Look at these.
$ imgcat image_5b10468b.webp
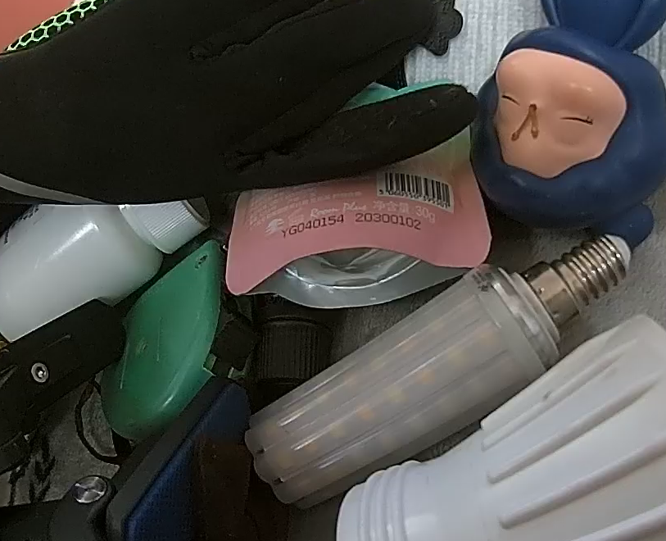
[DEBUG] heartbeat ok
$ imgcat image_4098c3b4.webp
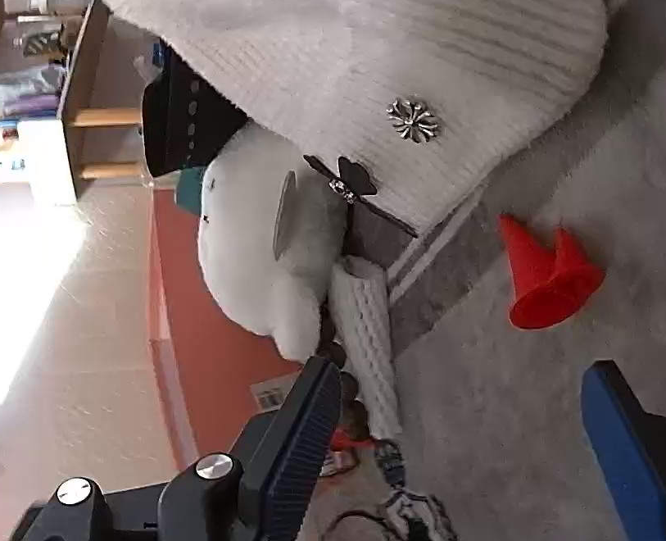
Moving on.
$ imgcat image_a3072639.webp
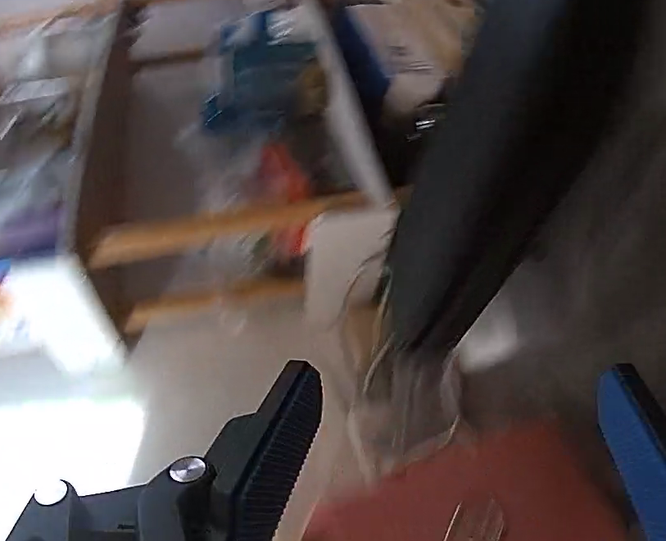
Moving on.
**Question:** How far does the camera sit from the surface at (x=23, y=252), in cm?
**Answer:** I'd estimate 45.5 cm.

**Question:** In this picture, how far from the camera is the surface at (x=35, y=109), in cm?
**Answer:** Around 60.9 cm.

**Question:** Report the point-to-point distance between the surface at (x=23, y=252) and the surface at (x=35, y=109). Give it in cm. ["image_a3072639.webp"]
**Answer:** Estimated: 27.8 cm.

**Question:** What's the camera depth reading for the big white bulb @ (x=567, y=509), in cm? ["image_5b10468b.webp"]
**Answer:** Somewhere near 6.1 cm.

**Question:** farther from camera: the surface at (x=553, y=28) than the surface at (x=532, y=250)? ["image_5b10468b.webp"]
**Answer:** no

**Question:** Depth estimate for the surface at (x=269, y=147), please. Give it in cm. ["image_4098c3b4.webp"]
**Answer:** The depth is 28.1 cm.

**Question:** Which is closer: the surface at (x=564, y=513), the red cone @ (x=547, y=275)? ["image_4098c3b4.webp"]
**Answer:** The red cone @ (x=547, y=275) is nearer.

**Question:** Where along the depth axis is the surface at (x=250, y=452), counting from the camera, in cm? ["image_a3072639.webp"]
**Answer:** Looks like 8.2 cm.

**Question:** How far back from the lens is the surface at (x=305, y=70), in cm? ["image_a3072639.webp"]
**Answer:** It's roughly 63.7 cm from the lens.

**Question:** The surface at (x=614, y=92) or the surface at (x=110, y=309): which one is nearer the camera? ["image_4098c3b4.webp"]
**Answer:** I'd say the surface at (x=614, y=92).

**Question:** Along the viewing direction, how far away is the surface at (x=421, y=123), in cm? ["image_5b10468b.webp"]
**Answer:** About 12.1 cm.

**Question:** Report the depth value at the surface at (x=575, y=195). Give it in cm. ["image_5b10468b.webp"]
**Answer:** About 12.2 cm.

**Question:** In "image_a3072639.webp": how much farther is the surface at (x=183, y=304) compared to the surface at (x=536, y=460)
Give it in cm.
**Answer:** It's 36.1 cm farther away.

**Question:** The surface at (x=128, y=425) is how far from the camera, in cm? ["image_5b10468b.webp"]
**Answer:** Estimated at 12.8 cm.

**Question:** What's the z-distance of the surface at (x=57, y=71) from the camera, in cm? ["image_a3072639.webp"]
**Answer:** Roughly 66.5 cm.

